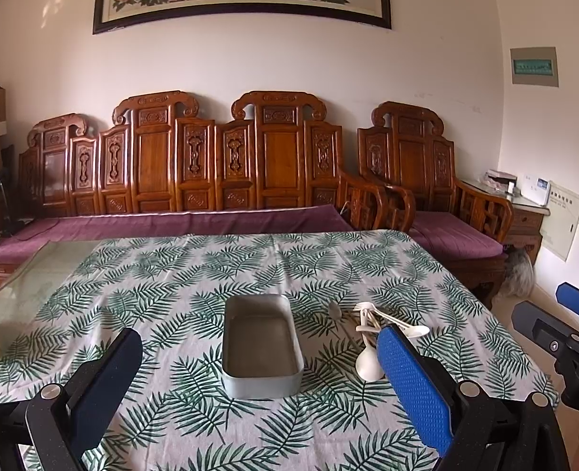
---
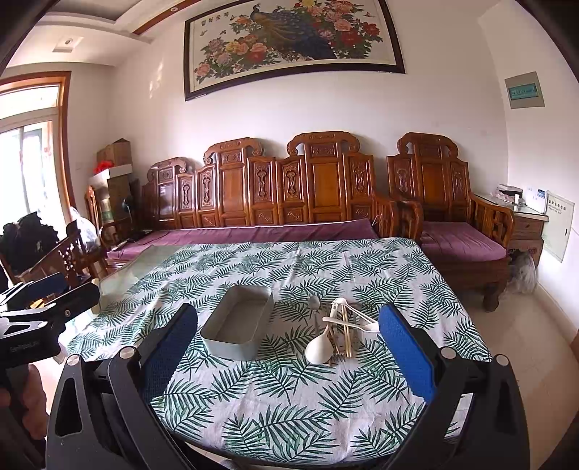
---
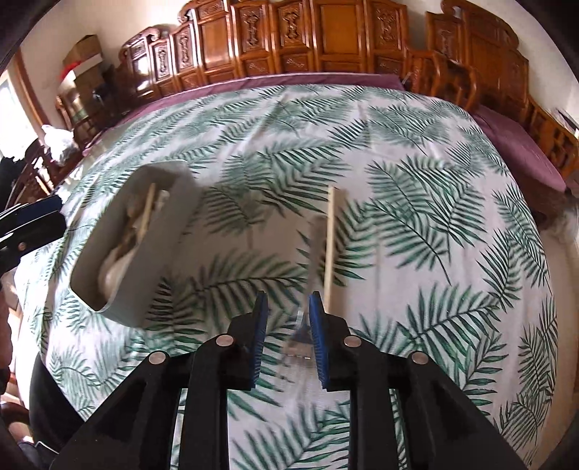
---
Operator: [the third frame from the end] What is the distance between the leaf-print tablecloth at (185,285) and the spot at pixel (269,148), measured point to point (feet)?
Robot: ~3.5 feet
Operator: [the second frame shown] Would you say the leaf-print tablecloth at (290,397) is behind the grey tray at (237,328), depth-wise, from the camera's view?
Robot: no
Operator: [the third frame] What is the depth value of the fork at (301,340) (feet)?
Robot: ~0.6 feet
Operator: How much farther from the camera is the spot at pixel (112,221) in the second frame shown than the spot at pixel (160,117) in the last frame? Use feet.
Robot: 3.4 feet
